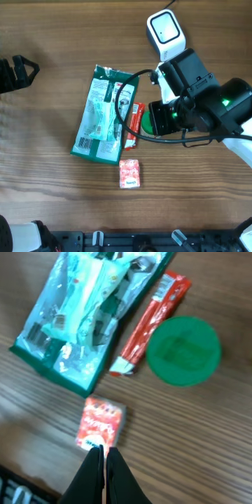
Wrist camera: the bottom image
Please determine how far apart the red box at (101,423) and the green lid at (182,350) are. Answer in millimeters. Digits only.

152

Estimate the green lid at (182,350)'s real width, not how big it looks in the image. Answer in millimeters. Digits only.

66

